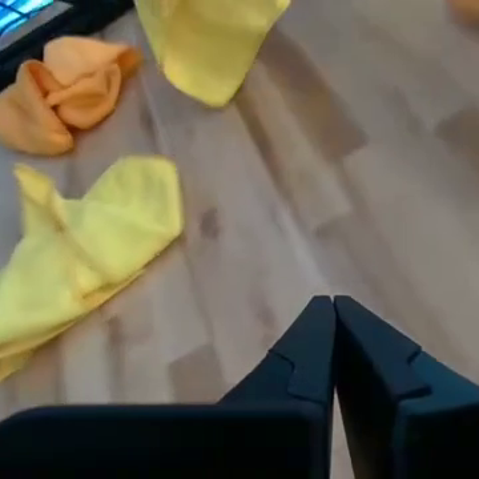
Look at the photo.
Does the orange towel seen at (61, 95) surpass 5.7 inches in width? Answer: No.
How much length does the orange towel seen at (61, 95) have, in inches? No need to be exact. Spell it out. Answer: Seven inches.
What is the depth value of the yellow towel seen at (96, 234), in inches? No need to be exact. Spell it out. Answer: Fifteen inches.
